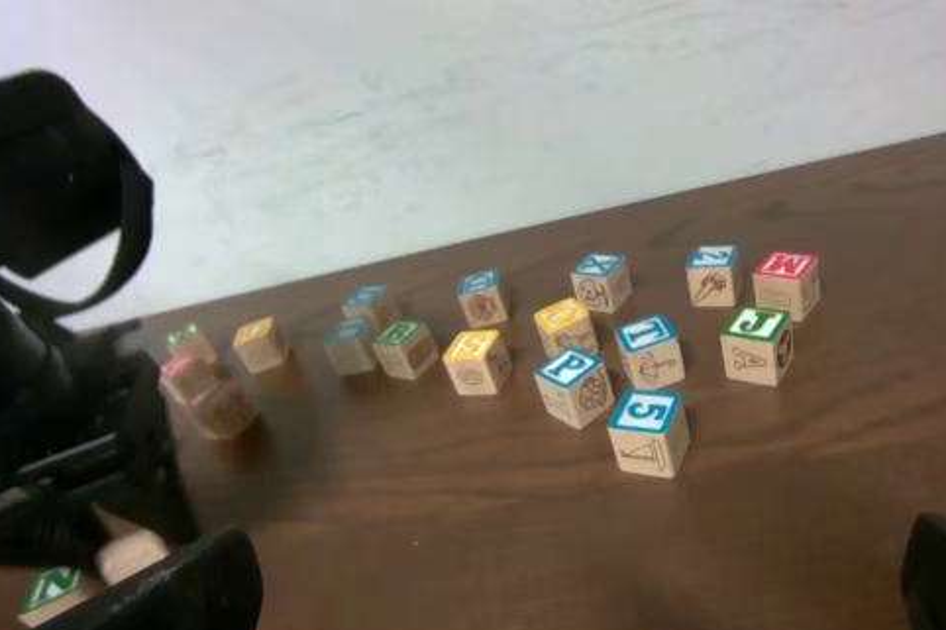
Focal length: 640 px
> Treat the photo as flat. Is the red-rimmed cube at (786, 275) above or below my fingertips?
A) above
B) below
A)
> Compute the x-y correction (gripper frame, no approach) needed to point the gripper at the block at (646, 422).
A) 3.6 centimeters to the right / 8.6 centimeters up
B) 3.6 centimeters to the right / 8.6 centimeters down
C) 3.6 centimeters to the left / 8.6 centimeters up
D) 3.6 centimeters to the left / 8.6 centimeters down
B)
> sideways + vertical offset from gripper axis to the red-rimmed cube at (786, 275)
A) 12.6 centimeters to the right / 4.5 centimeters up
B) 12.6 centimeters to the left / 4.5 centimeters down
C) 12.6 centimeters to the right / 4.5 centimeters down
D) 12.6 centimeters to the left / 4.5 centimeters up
C)
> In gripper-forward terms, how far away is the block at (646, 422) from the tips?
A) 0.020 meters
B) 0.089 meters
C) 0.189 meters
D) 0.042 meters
C)
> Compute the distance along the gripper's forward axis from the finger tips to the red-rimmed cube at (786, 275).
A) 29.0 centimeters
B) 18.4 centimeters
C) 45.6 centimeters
A)
